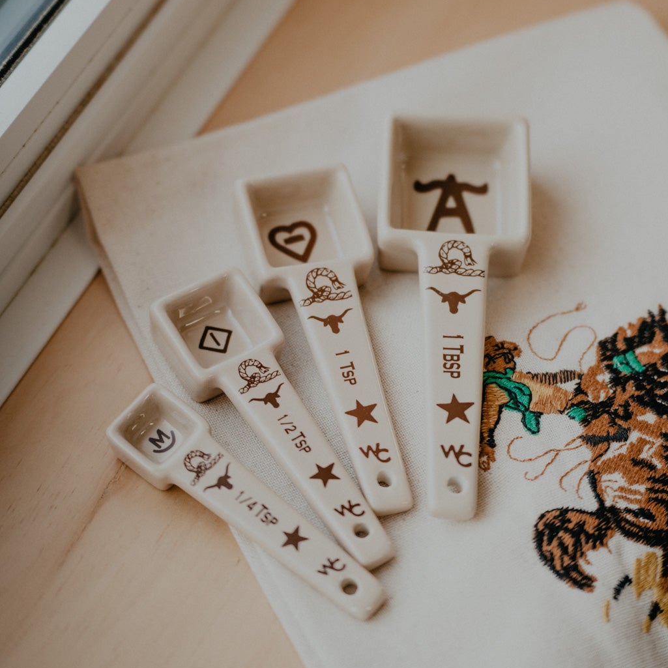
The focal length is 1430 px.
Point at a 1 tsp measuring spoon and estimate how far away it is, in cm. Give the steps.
Pixel: (330, 309)
Edges: (283, 175), (395, 511)
Size in pixels = √((395 − 283)² + (511 − 175)²) = 354 px
Real size ≈ 9.6 cm
Distance from the camera = focal length × real size / size in pixels = 1430 × 9.6 / 354 = 38.8 cm
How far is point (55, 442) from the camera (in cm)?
38.5
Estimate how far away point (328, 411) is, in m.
0.383
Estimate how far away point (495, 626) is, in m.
0.353
